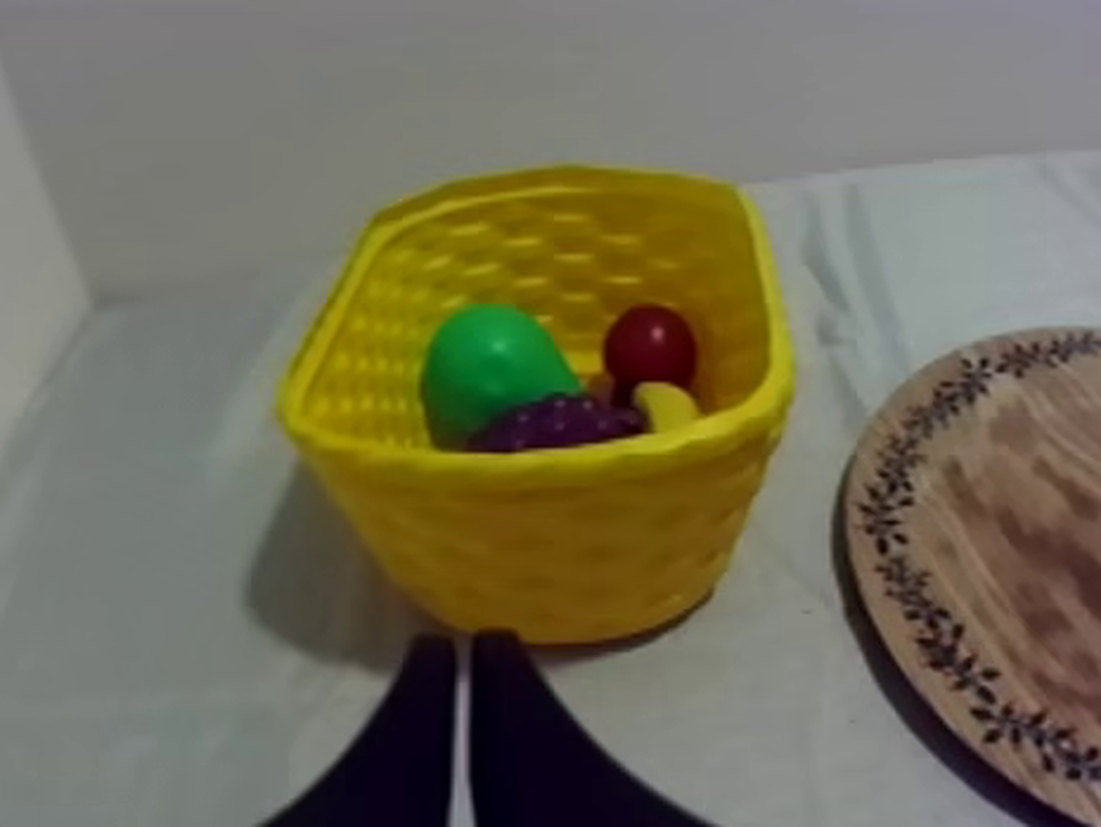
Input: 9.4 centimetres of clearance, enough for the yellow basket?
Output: No.
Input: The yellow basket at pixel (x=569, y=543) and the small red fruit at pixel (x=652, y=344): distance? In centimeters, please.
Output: 17.0 centimetres.
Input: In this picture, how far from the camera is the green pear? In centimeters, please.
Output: 39.5 centimetres.
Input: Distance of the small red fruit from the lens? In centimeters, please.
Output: 44.7 centimetres.
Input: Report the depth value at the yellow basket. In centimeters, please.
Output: 31.2 centimetres.
